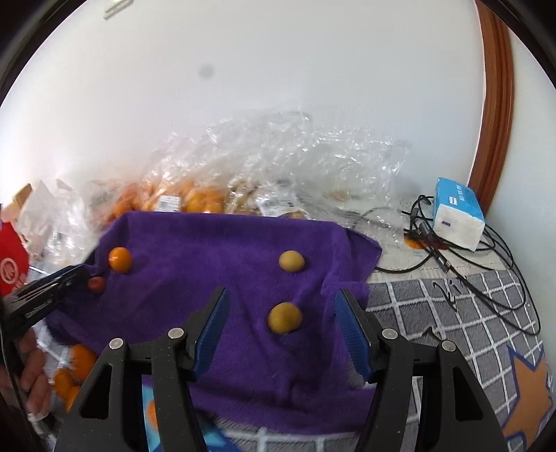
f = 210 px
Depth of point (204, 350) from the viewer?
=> approximately 6.9 cm
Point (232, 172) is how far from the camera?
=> approximately 33.2 cm
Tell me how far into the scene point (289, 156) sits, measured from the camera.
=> approximately 30.5 cm
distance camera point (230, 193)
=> approximately 32.0 cm
